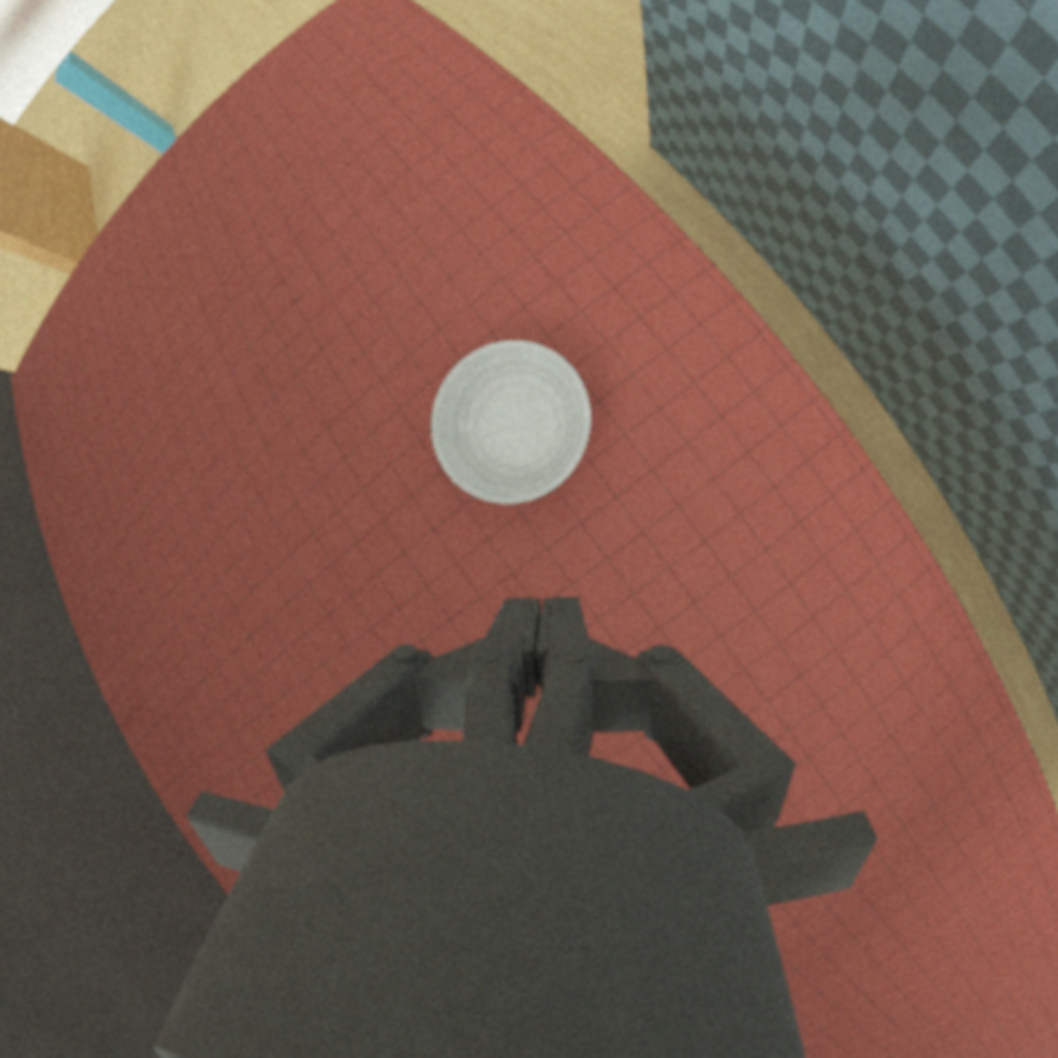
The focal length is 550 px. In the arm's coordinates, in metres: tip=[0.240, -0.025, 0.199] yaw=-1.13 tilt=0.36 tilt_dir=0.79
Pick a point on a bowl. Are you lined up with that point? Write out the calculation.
Bowl: at (511, 421)
Spot straight below the gripper: (613, 549)
Error right in the image: about -0.058 m
Error up in the image: about 0.076 m
Image right, in the arm's axes = (cos(yaw), sin(yaw)) = (cos(-1.13), sin(-1.13)) = (0.427, -0.904)
Image up, in the arm's axes = (-sin(yaw), cos(yaw)) = (0.904, 0.427)
Move = error right * image right + error up * image up = -0.058 * (0.427, -0.904) + 0.076 * (0.904, 0.427) = (0.044, 0.085) m
Target = tip + move = (0.240, -0.025) + (0.044, 0.085) = (0.284, 0.060) m
Length of the move = sqrt(0.044^2 + 0.085^2) = 0.096 m
Lined up (within 0.02 m)? 0.096 >= 0.02, so no
